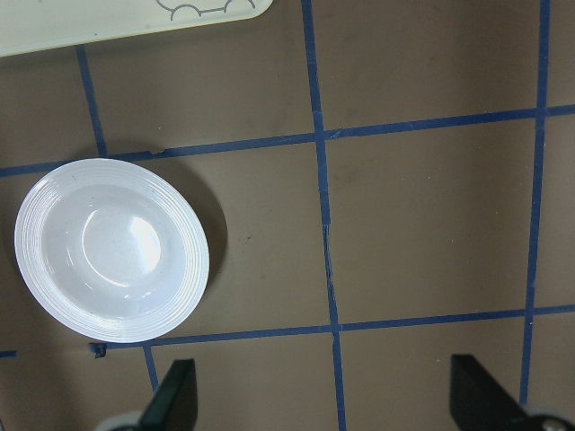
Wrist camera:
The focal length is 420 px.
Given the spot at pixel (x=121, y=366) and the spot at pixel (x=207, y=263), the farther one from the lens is the spot at pixel (x=121, y=366).
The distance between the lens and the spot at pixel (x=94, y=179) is 45.0cm.
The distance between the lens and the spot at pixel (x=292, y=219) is 48.6cm.
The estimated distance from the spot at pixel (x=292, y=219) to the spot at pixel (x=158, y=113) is 19.0cm.
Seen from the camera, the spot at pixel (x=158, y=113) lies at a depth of 45.9cm.
